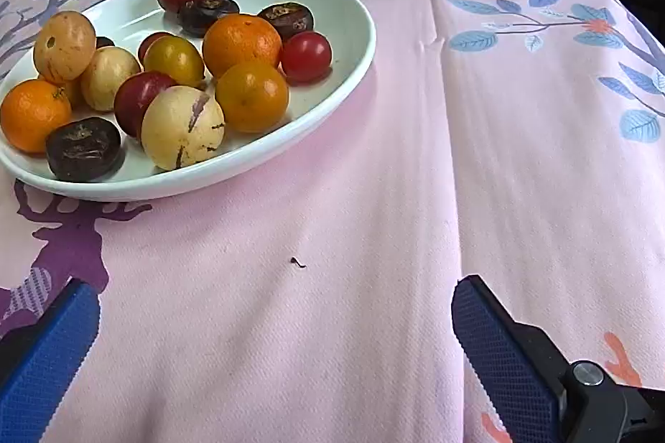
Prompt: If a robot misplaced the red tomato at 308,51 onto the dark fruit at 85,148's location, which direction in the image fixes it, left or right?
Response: Right

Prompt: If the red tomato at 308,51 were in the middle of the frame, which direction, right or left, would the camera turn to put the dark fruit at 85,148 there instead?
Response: Left

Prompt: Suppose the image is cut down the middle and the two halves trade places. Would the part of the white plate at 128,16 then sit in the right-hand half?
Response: Yes

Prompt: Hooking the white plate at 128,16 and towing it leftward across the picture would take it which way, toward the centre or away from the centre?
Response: Away from the centre

